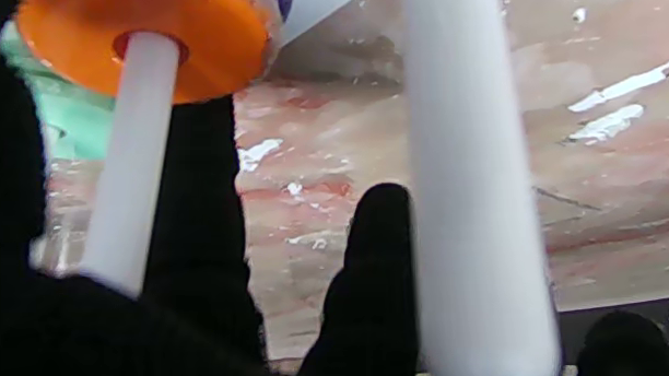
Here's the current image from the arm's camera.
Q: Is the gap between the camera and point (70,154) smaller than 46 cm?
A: yes
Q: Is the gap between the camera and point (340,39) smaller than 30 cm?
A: yes
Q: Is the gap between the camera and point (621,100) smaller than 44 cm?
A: yes
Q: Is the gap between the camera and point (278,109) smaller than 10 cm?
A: no
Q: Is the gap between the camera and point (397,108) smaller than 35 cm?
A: yes
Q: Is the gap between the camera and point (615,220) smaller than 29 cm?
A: no
